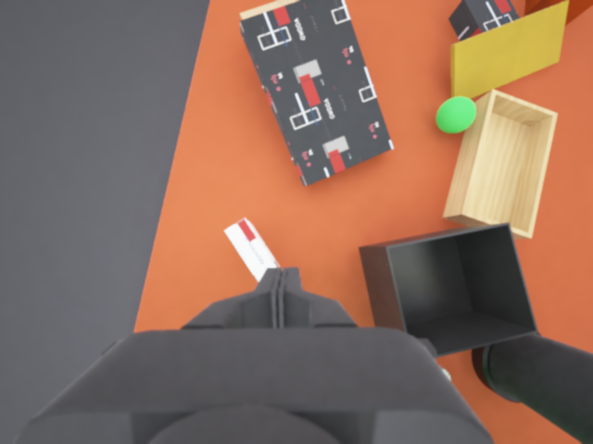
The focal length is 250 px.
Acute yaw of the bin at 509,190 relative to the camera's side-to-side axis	72 degrees
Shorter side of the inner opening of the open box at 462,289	102mm
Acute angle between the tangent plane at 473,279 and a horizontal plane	90 degrees
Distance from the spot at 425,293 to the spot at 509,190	180mm
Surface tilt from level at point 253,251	0 degrees
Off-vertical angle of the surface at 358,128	77 degrees
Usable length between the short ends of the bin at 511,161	156mm
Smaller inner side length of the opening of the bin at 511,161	79mm
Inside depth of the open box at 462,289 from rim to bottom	78mm
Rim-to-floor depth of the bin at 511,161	29mm
